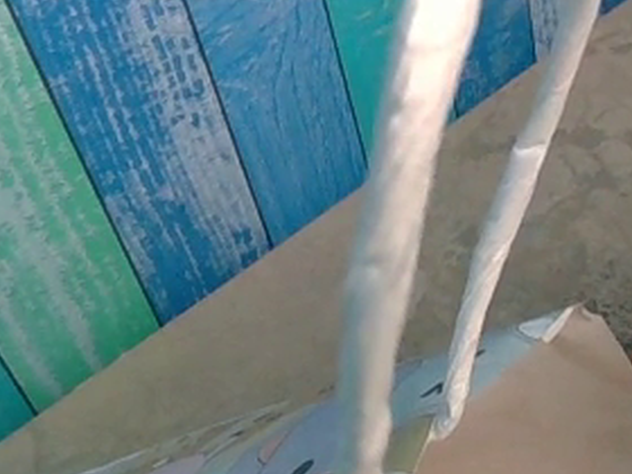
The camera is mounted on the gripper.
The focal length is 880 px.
point column 299, row 183 observed depth:
61.3 cm.
point column 41, row 174 or point column 429, row 204 nearer camera:
Point column 41, row 174.
farther one between point column 68, row 204 and point column 461, row 159:
Point column 461, row 159.
camera depth of point column 249, row 57:
55.4 cm.
camera depth of point column 46, row 414:
52.0 cm.
